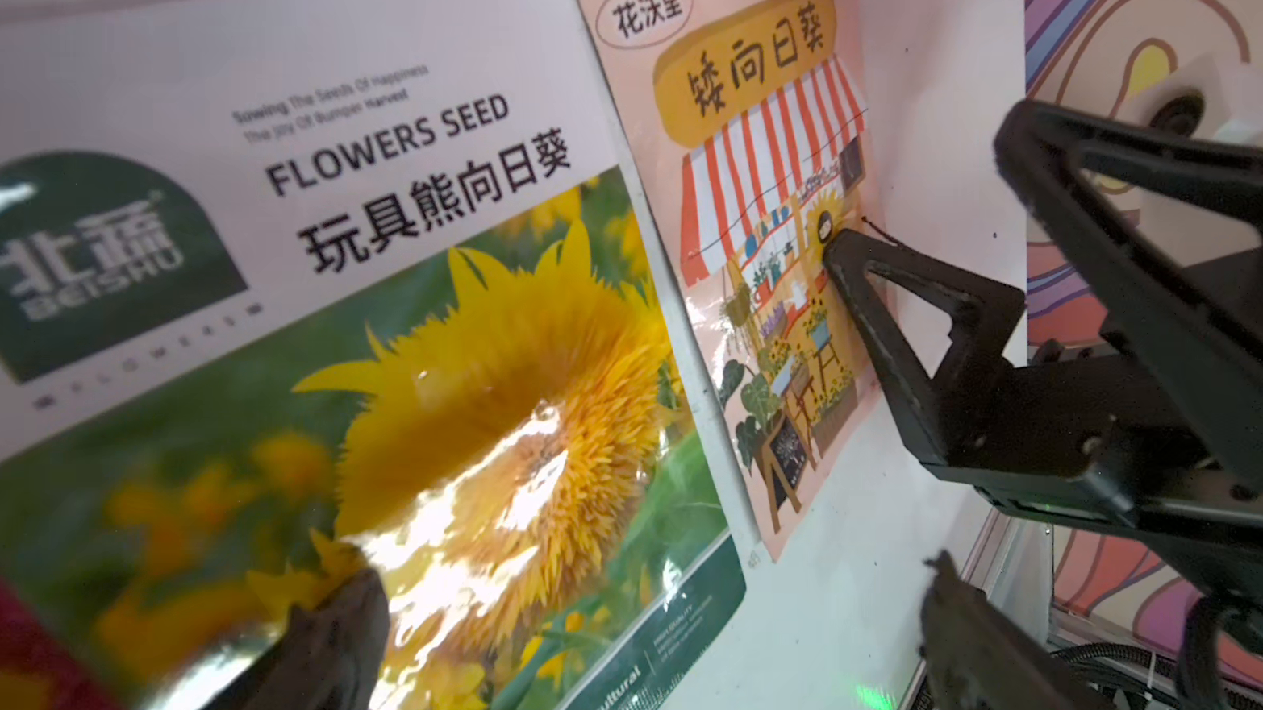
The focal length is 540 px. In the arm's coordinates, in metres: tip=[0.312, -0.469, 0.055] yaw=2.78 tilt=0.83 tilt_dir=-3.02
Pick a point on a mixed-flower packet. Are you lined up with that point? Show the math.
Mixed-flower packet: pixel (269, 331)
Spot straight below the gripper: (533, 521)
Gap right in the picture ≈ -0.046 m
Gap up in the picture ≈ 0.047 m
Picture right, in the arm's axes = (cos(yaw), sin(yaw)) = (cos(2.78), sin(2.78)) = (-0.935, 0.354)
Picture up, in the arm's axes = (-sin(yaw), cos(yaw)) = (-0.354, -0.935)
Move = gap right × picture right + gap up × picture up = -0.046 × (-0.935, 0.354) + 0.047 × (-0.354, -0.935) = (0.026, -0.060) m
New position = tip + move = (0.312, -0.469) + (0.026, -0.060) = (0.338, -0.529) m
Distance to move = √(0.026² + (-0.060)²) = 0.065 m
Lined up (within 0.02 m)? 0.065 ≥ 0.02, so no
